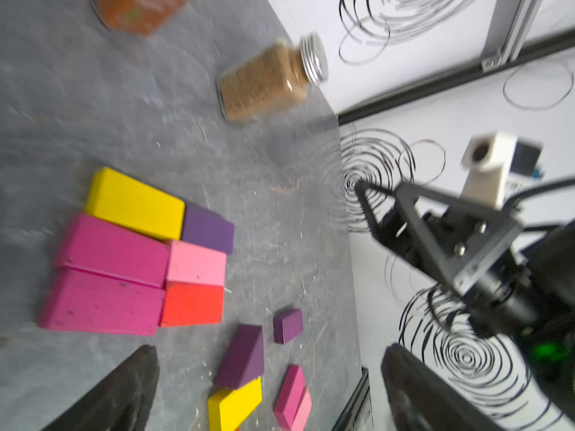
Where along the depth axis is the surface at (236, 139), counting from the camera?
29.0 centimetres

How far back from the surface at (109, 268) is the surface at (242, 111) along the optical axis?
12.9 centimetres

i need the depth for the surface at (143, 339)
16.0 centimetres

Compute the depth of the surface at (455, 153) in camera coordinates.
69.6 centimetres

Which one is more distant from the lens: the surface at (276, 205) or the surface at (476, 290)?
the surface at (276, 205)

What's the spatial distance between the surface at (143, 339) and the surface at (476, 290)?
28.9 centimetres

